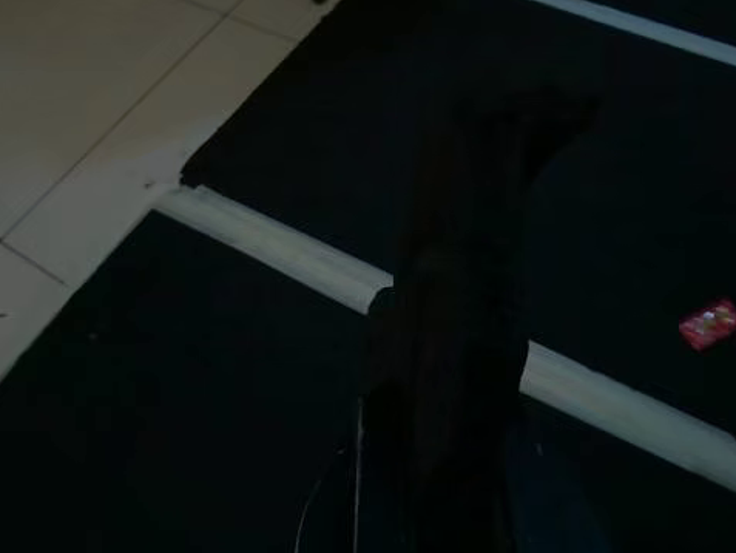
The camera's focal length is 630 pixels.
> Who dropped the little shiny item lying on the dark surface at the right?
I can't tell from the photo who dropped it.
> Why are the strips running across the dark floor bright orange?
They aren't orange; they're whitish.
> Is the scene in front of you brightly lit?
No, the scene is quite dark.
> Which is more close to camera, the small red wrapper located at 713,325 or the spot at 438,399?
the spot at 438,399
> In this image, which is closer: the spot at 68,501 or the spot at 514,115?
the spot at 514,115
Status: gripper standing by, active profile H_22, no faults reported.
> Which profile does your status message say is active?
The active profile is H_22.
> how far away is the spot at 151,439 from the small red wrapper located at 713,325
about 72.1 cm
